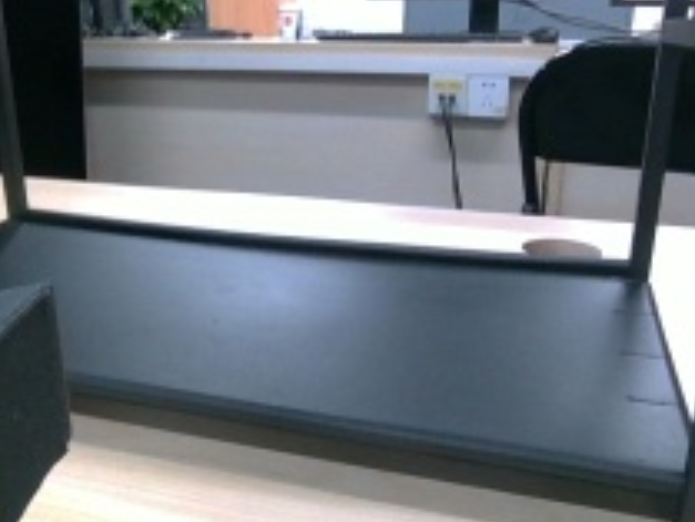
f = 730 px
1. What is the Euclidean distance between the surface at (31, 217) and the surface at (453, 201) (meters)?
1.22
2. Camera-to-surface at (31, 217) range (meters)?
0.54
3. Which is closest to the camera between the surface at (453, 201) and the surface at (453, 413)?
surface at (453, 413)
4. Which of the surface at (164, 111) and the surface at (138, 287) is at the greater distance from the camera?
surface at (164, 111)
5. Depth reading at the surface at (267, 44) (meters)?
1.65
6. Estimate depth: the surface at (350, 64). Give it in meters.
1.62
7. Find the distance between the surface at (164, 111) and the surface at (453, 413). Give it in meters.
1.64
